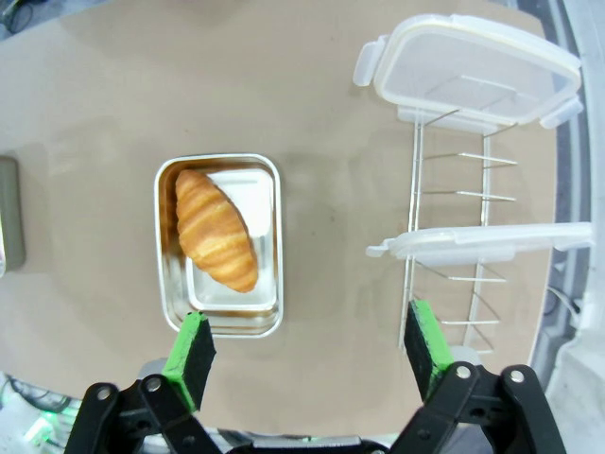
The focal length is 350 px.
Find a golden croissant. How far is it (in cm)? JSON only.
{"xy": [213, 232], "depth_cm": 33.6}
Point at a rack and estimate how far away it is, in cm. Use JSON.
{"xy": [484, 274], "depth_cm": 38.5}
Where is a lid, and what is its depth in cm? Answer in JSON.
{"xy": [492, 243], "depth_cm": 23.0}
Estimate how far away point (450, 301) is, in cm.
39.2
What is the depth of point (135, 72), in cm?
35.9
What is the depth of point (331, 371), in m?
0.406
